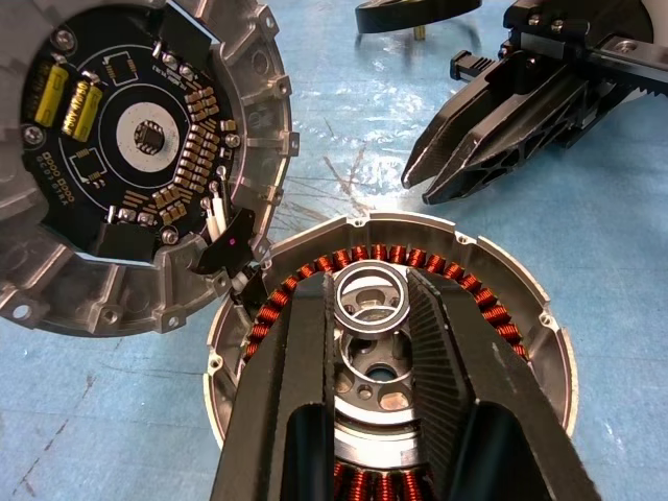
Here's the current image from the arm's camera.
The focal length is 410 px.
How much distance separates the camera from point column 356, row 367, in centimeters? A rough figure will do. approx. 11 cm
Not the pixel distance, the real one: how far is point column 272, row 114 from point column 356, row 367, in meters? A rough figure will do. approx. 0.08 m
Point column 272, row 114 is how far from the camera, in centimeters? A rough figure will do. approx. 12 cm
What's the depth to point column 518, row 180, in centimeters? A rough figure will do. approx. 19 cm
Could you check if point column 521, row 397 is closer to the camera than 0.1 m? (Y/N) Y
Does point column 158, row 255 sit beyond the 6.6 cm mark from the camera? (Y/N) Y
